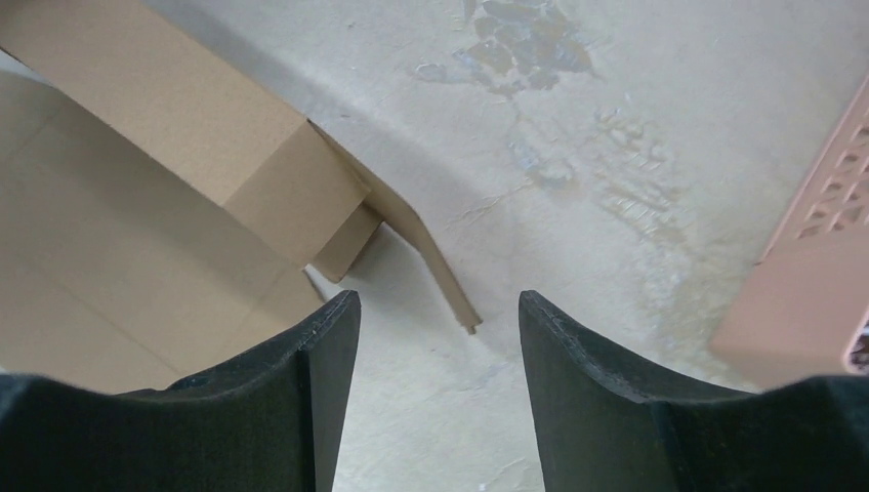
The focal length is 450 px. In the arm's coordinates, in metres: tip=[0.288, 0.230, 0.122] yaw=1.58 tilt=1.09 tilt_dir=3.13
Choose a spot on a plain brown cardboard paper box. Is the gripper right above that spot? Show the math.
Plain brown cardboard paper box: at (206, 122)
Going straight down, the gripper lands at: (433, 317)
Gap right in the image: about -0.087 m
Gap up in the image: about 0.067 m
Image right, in the arm's axes = (cos(yaw), sin(yaw)) = (cos(1.58), sin(1.58)) = (-0.009, 1.000)
Image up, in the arm's axes = (-sin(yaw), cos(yaw)) = (-1.000, -0.009)
Move = gap right * image right + gap up * image up = -0.087 * (-0.009, 1.000) + 0.067 * (-1.000, -0.009) = (-0.066, -0.088) m
New position = tip + move = (0.288, 0.230) + (-0.066, -0.088) = (0.222, 0.142) m
Length of the move = sqrt((-0.066)^2 + (-0.088)^2) = 0.110 m
Lined up (within 0.02 m)? 0.110 >= 0.02, so no
